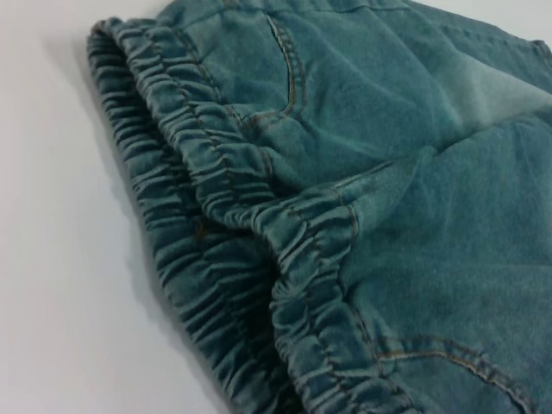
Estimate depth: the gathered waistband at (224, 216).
21.4 cm
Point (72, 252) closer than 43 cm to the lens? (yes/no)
yes
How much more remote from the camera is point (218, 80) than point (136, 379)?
8.0 cm
